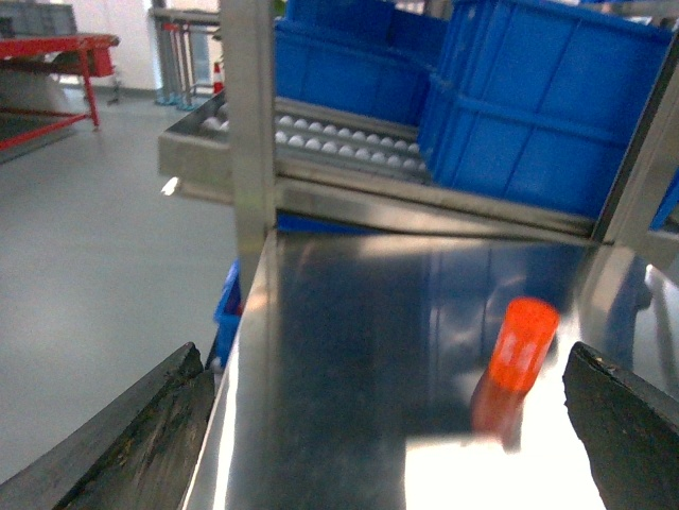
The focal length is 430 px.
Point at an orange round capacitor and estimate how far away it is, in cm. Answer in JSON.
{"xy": [532, 319], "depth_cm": 40.0}
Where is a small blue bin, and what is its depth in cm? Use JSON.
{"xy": [227, 316], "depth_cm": 93.9}
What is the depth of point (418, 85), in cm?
113.9
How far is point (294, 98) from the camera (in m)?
1.145
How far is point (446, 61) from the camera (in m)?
0.858
